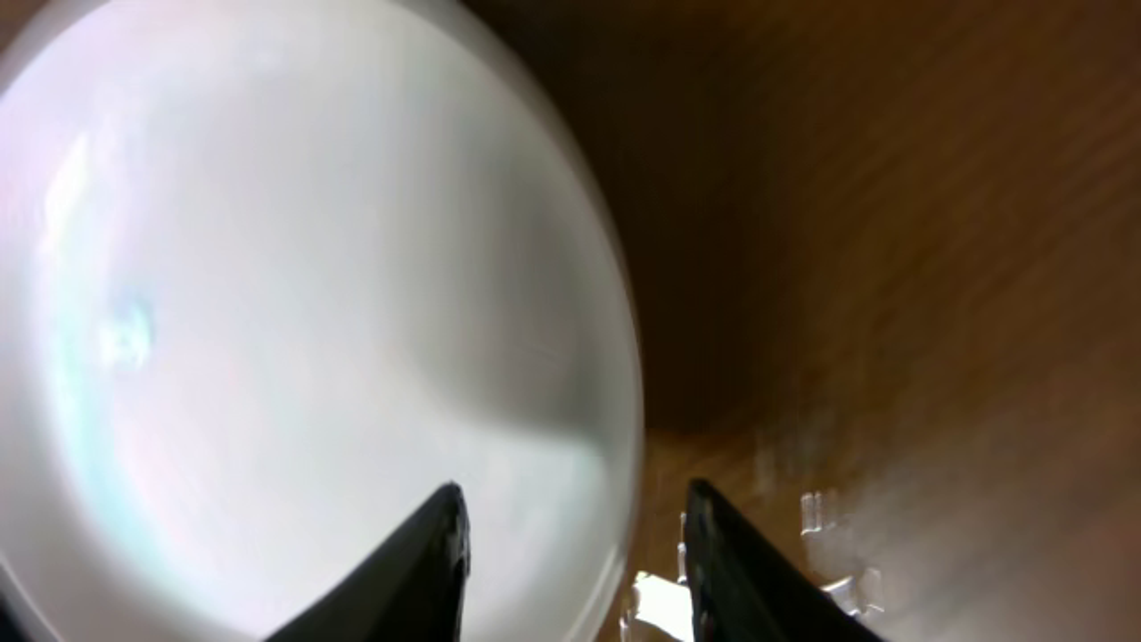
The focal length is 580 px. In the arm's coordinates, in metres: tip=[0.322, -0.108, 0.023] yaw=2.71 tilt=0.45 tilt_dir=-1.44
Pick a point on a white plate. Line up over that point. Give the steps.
White plate: at (318, 323)
Where the gripper would land: (601, 471)
Error right in the picture ~ -0.072 m
Error up in the picture ~ 0.030 m
Picture right, in the arm's axes = (cos(yaw), sin(yaw)) = (cos(2.71), sin(2.71)) = (-0.908, 0.418)
Picture up, in the arm's axes = (-sin(yaw), cos(yaw)) = (-0.418, -0.908)
Move = error right * picture right + error up * picture up = -0.072 * (-0.908, 0.418) + 0.030 * (-0.418, -0.908) = (0.053, -0.057) m
Goal = tip + move = (0.322, -0.108) + (0.053, -0.057) = (0.375, -0.165) m
Distance to move = sqrt(0.053**2 + (-0.057)**2) = 0.078 m
Lined up before moving (within 0.02 m)? 0.078 >= 0.02, so no
